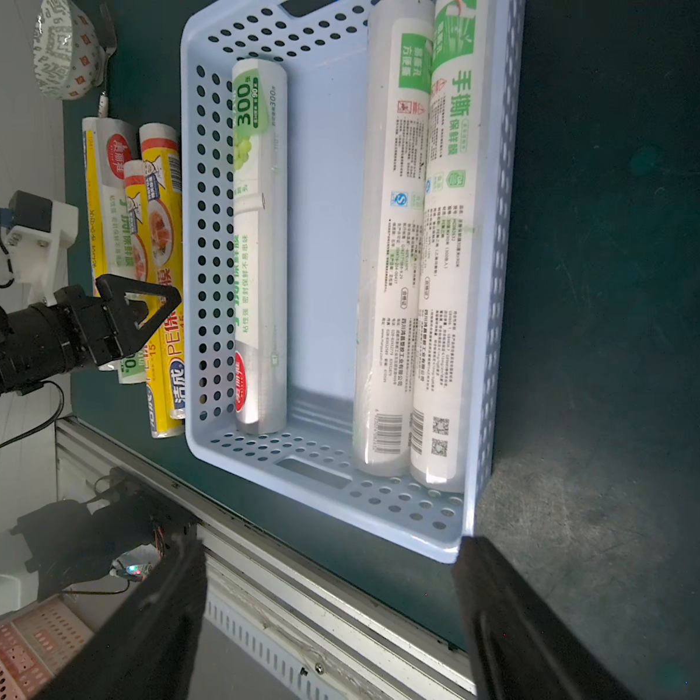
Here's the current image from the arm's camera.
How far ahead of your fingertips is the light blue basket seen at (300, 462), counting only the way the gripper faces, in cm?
About 18.4 centimeters, forward only.
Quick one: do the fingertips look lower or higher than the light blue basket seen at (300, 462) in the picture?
The fingertips are lower in the picture.
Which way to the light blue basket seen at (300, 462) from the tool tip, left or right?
The light blue basket seen at (300, 462)? left.
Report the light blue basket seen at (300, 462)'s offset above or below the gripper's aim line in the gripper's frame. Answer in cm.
For the arm to point straight at the light blue basket seen at (300, 462), its up/down shift in the gripper frame is 13.8 centimeters down.
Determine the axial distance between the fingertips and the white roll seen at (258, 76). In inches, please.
Looks like 12.7 inches.
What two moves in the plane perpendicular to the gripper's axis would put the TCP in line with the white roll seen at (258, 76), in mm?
The in-plane displacement from the gripper axis to the white roll seen at (258, 76) amounts to 60 millimeters left and 126 millimeters up.
